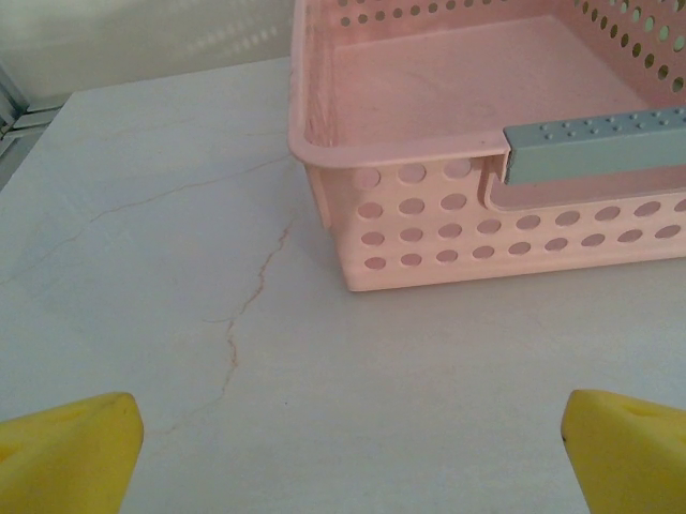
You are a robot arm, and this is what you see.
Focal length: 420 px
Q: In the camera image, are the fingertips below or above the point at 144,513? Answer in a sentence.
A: In the camera image, the fingertips are above the point at 144,513.
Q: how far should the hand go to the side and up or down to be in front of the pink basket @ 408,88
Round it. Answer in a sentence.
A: Move 4 centimetres right and 5 centimetres up to align with the pink basket @ 408,88.
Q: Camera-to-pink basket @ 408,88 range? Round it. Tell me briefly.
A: It's roughly 30 centimetres from the lens.
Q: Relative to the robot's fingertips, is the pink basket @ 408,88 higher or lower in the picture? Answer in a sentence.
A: The pink basket @ 408,88 is higher in the picture.
